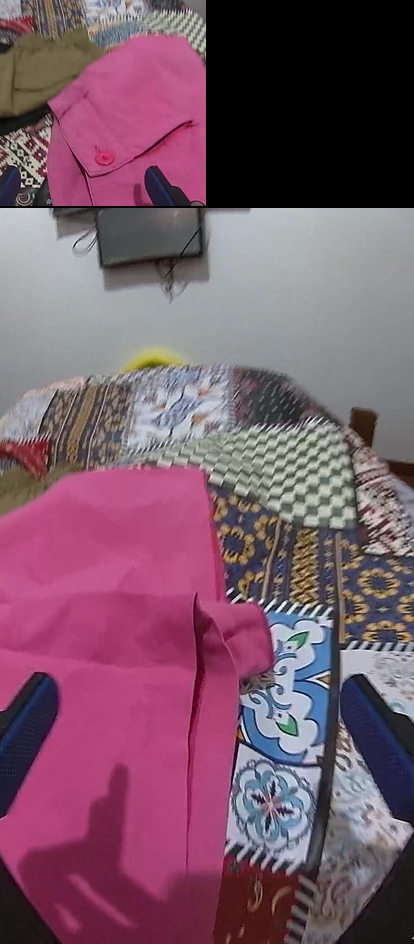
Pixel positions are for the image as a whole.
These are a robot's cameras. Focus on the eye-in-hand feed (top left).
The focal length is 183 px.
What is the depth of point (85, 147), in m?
0.170
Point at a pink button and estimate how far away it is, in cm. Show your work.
Position in the image: (104, 159)
Edges: (94, 158), (114, 158)
Apparent size = 114 - 94 = 20 px
Physical size: about 1.8 cm
Distance = focal length * physical size / apparent size = 183 * 1.8 / 20 = 16.5 cm
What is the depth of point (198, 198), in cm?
12.8
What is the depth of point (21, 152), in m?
0.258
